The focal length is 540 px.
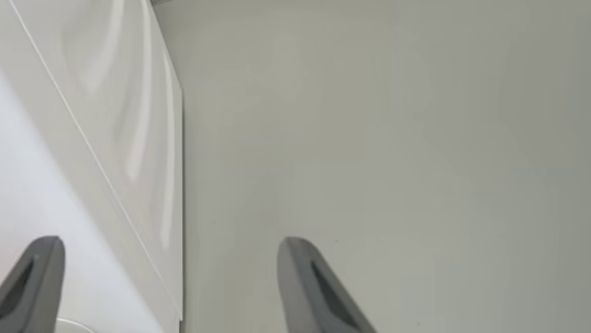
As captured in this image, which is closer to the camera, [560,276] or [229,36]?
[560,276]

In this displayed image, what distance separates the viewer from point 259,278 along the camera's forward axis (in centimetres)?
54.4

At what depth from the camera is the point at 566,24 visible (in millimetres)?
743

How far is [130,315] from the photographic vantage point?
1.336 feet

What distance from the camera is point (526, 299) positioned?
0.497 meters

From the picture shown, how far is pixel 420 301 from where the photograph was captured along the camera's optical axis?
0.507 metres

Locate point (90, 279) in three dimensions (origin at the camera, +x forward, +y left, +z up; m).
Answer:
(0.369, 0.147, -0.083)

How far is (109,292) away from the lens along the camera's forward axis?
0.383 m

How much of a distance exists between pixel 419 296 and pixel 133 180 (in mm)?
269

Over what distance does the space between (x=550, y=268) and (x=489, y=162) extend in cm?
13.1

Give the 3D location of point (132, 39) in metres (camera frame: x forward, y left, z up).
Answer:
(0.537, 0.167, 0.134)

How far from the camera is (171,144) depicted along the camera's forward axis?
625 millimetres

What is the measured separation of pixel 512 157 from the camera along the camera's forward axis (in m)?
0.607

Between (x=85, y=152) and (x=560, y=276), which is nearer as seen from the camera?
(x=85, y=152)

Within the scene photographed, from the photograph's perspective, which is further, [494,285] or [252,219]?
[252,219]

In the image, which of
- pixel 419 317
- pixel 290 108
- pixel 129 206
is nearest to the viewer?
pixel 129 206

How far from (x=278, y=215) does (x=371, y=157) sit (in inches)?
4.92

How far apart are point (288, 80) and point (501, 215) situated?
330 mm

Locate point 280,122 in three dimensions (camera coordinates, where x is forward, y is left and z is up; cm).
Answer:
(70.9, 2.1, 5.6)

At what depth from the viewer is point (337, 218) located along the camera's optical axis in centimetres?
58.5

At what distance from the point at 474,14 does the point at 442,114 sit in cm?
20.5

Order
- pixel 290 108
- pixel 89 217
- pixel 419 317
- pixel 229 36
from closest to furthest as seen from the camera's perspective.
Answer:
1. pixel 89 217
2. pixel 419 317
3. pixel 290 108
4. pixel 229 36

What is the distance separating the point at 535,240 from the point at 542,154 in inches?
4.23
